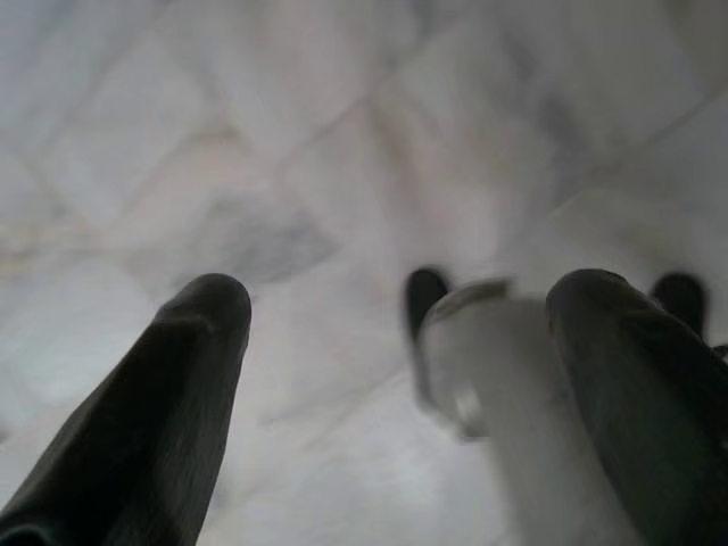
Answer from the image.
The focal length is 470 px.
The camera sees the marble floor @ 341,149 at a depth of 596 millimeters.
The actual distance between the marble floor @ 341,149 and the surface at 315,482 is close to 443 millimeters.
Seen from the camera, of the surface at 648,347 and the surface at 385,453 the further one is the surface at 385,453.
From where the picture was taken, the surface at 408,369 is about 605 millimeters away.
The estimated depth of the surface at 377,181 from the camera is 594 millimeters.
